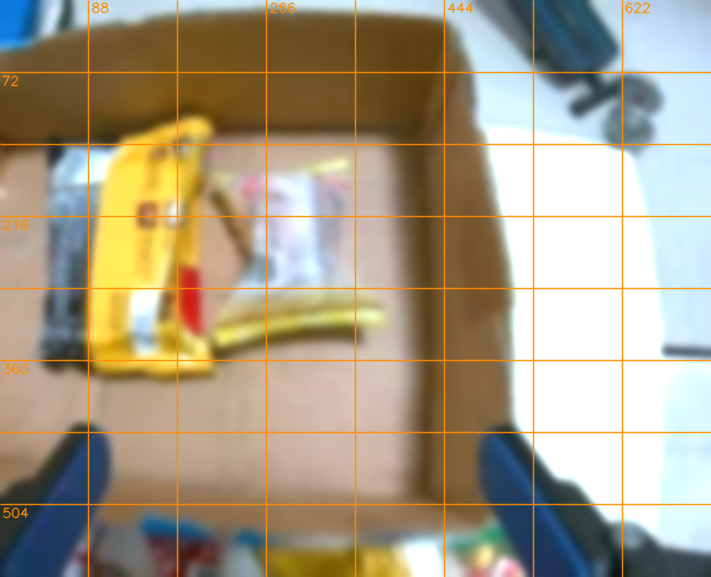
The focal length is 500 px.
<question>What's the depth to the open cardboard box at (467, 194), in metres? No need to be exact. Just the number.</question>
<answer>0.24</answer>
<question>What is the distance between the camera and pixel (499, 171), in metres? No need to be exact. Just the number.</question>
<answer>0.35</answer>
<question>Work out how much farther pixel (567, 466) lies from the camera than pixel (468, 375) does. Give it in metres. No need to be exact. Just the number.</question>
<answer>0.06</answer>
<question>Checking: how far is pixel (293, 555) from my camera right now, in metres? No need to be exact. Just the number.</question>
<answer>0.25</answer>
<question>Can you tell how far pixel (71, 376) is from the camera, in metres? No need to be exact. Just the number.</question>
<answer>0.28</answer>
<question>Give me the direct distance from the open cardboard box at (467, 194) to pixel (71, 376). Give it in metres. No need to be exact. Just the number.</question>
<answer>0.26</answer>
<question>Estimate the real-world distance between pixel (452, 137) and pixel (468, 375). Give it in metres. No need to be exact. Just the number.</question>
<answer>0.13</answer>
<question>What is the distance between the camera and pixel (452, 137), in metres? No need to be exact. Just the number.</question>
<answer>0.26</answer>
